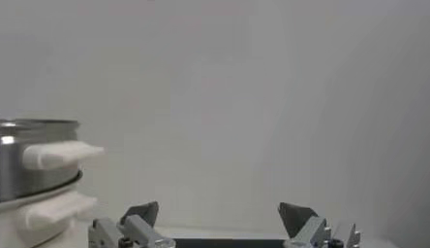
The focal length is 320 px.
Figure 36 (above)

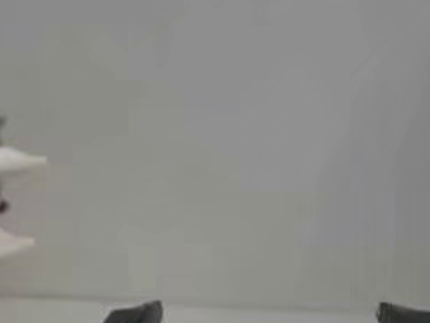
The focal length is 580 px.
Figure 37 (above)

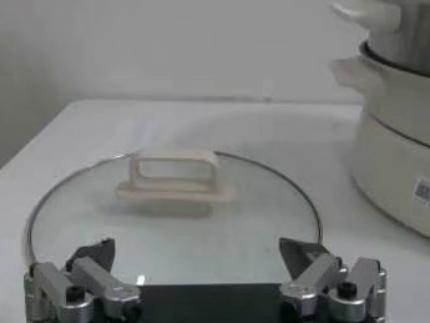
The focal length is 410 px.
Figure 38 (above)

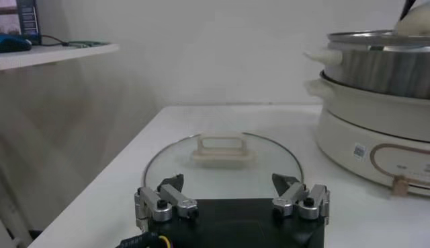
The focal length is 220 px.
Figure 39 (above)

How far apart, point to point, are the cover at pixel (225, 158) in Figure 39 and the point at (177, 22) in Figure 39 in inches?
19.1 in
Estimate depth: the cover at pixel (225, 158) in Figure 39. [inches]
15.6 in
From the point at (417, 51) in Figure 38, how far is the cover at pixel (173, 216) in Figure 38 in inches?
10.2 in
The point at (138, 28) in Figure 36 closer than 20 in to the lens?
No
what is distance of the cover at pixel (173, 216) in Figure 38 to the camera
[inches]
16.2 in
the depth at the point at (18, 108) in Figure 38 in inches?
30.1 in
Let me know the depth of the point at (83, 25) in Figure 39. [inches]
28.0 in
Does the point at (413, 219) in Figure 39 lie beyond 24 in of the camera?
No
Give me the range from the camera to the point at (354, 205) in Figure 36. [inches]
25.5 in
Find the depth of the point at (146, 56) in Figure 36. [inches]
26.0 in
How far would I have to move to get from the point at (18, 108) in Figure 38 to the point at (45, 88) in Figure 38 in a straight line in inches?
2.9 in
